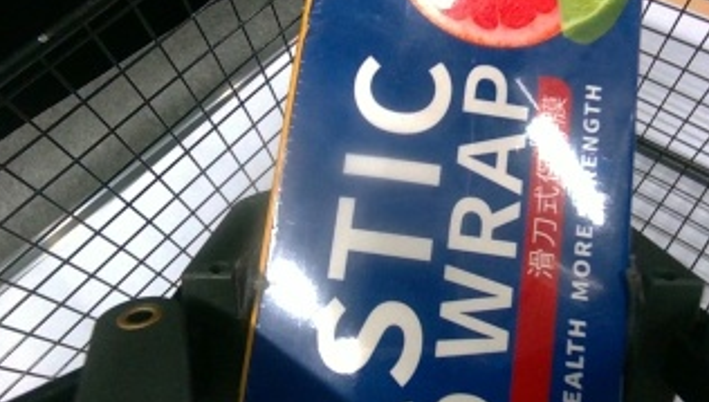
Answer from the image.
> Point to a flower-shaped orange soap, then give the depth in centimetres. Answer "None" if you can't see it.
None
> Now find how far the box at [454, 218] is from point [256, 326]. I need it in centimetres. Answer "None" if you can't see it.
Around 2.8 centimetres
> What's the camera's distance to point [404, 129] (centimetres)?
Around 6.4 centimetres
